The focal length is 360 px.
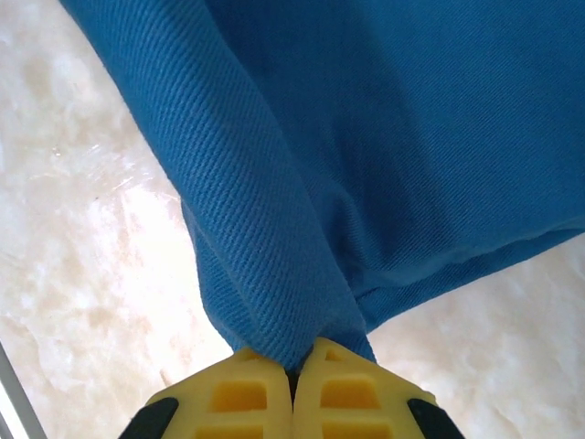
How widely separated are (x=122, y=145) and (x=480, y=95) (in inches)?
7.47

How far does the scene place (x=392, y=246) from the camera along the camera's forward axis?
16.6 cm

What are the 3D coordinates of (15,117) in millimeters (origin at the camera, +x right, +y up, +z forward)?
(-165, 63, 213)

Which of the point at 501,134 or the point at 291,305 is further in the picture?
the point at 501,134

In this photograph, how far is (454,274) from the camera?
179mm

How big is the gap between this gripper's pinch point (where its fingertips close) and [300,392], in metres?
0.028

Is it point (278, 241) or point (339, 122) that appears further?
point (339, 122)

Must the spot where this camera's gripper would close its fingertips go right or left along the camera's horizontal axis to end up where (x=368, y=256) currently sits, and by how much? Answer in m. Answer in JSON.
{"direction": "right", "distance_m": 0.034}

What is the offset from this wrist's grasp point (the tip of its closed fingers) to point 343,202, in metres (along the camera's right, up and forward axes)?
(0.023, 0.045, 0.074)

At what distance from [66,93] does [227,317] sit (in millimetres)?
192

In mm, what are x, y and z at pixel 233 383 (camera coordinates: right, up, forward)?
(-12, -32, 71)

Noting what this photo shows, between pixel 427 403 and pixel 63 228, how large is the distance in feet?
0.719

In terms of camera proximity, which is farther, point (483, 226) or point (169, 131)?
point (483, 226)

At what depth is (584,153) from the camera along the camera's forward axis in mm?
165

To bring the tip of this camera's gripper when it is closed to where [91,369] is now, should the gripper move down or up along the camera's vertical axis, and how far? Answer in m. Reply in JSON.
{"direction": "down", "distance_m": 0.051}

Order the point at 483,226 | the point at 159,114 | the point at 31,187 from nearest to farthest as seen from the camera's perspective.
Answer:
the point at 159,114 < the point at 483,226 < the point at 31,187

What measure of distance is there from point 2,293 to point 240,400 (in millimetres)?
220

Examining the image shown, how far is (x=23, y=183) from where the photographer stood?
0.213 metres

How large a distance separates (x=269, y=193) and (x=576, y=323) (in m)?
0.187

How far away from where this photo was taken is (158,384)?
0.206m

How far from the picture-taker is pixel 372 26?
0.571 feet

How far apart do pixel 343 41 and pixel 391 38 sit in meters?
0.023

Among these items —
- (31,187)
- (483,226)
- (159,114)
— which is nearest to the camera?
(159,114)

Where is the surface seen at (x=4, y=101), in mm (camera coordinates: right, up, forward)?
(-173, 73, 213)

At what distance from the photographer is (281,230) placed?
3.17 inches

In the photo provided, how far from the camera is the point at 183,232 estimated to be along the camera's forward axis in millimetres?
202

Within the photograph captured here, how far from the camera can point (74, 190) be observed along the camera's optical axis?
20.9cm
